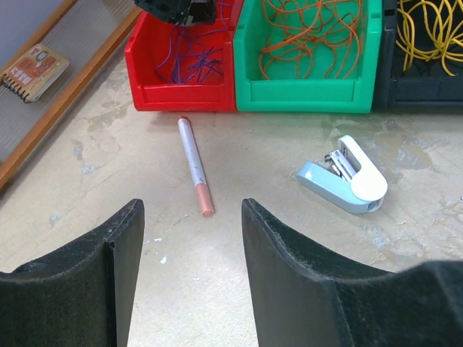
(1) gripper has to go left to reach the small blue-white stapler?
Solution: No
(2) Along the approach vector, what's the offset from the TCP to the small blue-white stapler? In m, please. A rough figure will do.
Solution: Around 0.07 m
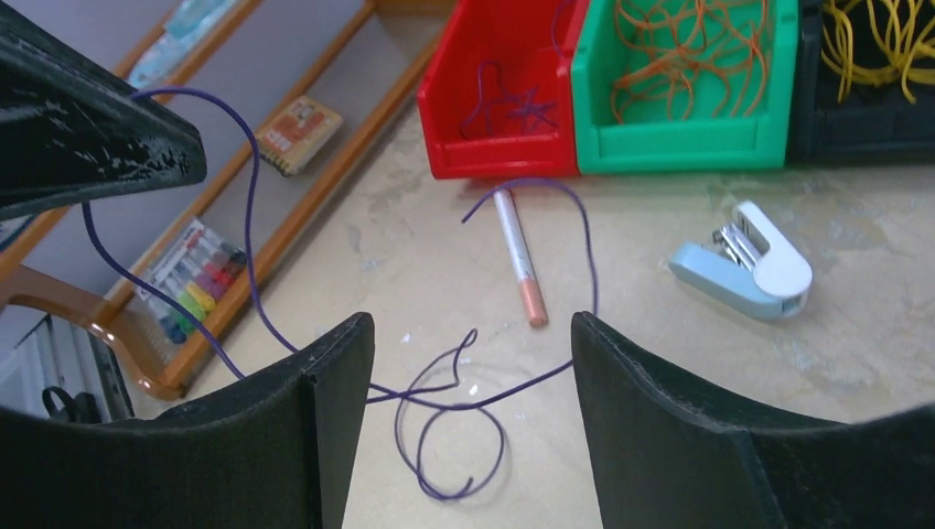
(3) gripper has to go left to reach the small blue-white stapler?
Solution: No
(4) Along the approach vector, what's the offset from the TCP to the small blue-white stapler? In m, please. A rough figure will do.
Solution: Around 0.07 m
